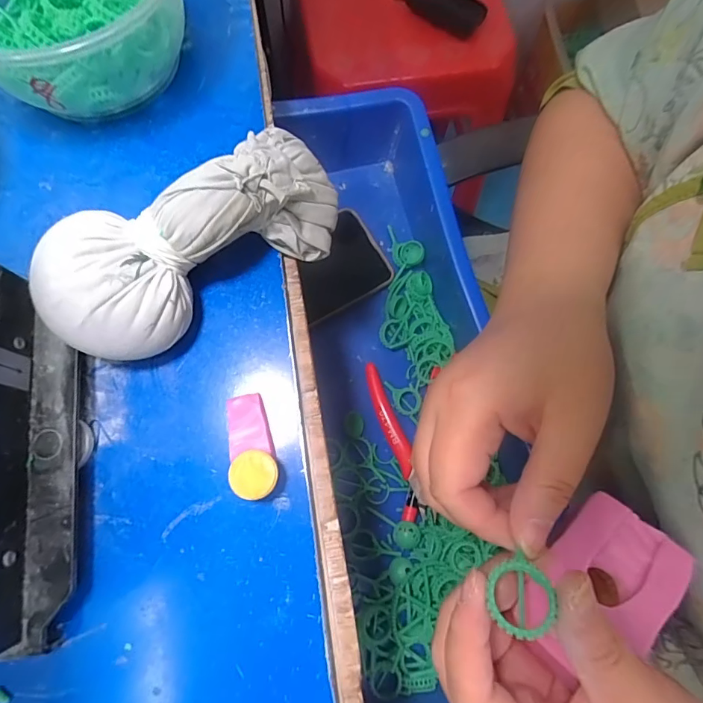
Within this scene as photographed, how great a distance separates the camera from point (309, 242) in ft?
0.72

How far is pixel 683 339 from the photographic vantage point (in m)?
0.19

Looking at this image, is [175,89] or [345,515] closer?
[175,89]

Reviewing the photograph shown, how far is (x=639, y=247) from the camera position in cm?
22.4

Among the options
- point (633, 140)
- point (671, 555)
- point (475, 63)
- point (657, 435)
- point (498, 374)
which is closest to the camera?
point (498, 374)

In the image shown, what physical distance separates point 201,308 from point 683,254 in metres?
0.22

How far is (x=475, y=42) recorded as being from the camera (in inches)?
23.29

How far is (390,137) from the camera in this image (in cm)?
37.0

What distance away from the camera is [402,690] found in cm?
29.4

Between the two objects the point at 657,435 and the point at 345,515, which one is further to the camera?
the point at 345,515

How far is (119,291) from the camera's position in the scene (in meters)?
0.18

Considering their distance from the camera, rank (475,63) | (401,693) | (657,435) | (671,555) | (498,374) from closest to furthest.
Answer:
(498,374), (671,555), (657,435), (401,693), (475,63)

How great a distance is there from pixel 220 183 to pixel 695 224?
20.8cm

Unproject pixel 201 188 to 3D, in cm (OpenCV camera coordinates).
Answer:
(-6.2, -6.7, 18.1)

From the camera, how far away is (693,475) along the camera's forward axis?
0.633 feet

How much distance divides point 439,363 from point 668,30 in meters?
0.23

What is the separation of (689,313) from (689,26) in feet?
0.47

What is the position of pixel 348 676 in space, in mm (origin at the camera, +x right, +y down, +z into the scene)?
(-1, 134, 182)

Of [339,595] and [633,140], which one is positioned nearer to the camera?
[339,595]

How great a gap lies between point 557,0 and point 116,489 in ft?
3.69

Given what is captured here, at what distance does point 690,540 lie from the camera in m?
0.20

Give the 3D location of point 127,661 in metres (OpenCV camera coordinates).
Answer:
(-0.092, 0.127, 0.180)

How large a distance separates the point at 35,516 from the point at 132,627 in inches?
2.41
